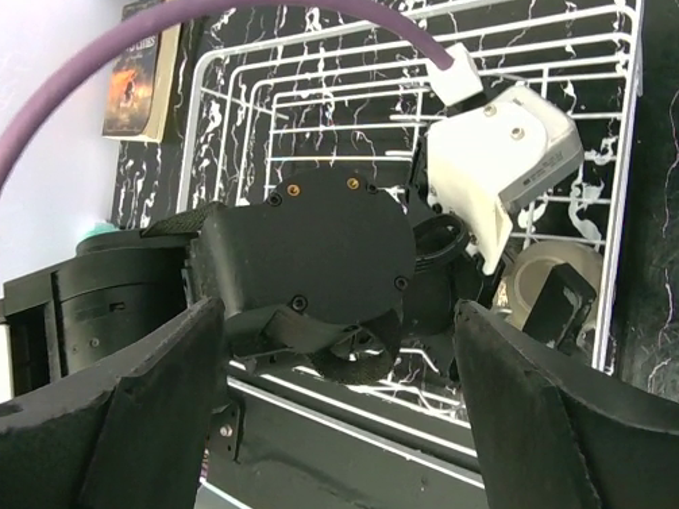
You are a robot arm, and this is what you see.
The estimated depth of point (x=83, y=257) from the camera is 21.6 cm.
The depth offset of point (x=247, y=479) relative to point (x=207, y=400) is 46.9 cm.
Relative to the camera, point (x=18, y=45) is deeper than point (x=586, y=407) by 67.4 cm.
The estimated depth of point (x=239, y=278) from the camera is 16.4 cm.
Along the camera's viewing axis, point (x=188, y=58) is 73.9 cm out.
The segment joining point (x=83, y=257) and point (x=207, y=400) has a length of 11.6 cm.
The 3D distance between point (x=239, y=278) and point (x=247, y=479) comes to 50.8 cm.
